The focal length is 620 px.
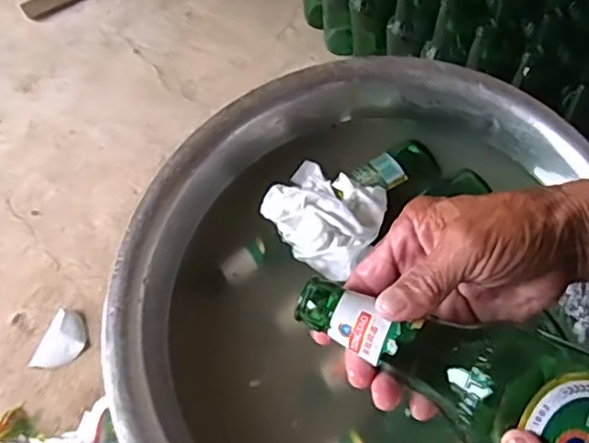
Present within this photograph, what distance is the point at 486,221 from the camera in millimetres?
318

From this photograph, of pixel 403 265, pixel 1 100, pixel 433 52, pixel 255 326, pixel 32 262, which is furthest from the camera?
pixel 1 100

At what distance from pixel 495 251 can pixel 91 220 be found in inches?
29.94

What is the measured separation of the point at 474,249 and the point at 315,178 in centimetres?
33.2

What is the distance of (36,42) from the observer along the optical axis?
1146 mm

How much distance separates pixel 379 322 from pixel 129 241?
0.308 m

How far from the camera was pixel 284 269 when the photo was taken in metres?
0.615

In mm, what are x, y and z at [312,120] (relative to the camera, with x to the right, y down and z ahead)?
(22, -112, 664)

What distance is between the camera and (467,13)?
91.9cm

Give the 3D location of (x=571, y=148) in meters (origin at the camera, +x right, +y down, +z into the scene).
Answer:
(0.273, -0.071, 0.570)

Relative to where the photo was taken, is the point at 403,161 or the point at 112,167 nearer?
the point at 403,161

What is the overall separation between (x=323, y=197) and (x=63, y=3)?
2.741 feet

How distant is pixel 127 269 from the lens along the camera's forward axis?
0.568 metres

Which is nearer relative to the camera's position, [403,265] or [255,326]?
[403,265]

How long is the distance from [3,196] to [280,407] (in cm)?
62.2

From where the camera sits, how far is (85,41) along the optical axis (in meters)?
1.131

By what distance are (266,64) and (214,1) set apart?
0.665 ft

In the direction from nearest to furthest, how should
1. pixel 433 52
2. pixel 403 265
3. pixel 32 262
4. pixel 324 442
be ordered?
pixel 403 265, pixel 324 442, pixel 433 52, pixel 32 262

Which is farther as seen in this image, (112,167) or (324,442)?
(112,167)

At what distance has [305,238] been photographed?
593 mm

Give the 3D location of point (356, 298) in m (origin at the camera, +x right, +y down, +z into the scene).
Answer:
(0.036, 0.040, 0.348)

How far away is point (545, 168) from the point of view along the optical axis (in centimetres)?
59.6

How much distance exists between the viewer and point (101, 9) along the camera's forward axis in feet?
3.816
